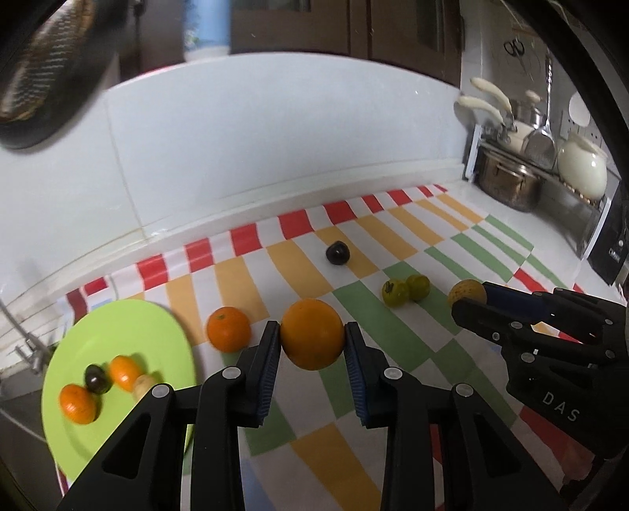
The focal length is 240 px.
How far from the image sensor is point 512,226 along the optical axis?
360 millimetres

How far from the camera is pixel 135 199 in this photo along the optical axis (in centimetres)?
22.9

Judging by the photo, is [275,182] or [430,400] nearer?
[430,400]

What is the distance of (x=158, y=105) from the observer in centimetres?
18.1

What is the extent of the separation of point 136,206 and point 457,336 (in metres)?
0.390

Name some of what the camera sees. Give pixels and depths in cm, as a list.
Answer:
- dark plum (338, 252): 27.4 cm
- striped cloth (396, 228): 34.3 cm
- yellow fruit (468, 293): 13.8 cm

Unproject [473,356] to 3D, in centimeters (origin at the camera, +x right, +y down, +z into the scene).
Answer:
(15.5, 8.6, 18.2)

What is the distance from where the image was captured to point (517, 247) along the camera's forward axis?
0.308 metres

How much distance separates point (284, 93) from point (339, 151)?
130 millimetres

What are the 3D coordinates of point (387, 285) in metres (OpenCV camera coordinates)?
(0.074, 0.018, 0.230)

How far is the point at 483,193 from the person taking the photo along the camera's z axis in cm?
48.2

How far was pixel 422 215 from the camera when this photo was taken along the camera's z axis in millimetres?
377

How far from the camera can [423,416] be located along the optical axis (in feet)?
0.176

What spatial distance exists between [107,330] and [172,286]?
10.1 centimetres

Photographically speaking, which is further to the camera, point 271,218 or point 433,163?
point 433,163

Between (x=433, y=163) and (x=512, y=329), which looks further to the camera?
(x=433, y=163)

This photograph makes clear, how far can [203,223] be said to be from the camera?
0.286 m

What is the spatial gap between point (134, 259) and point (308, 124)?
0.295 m
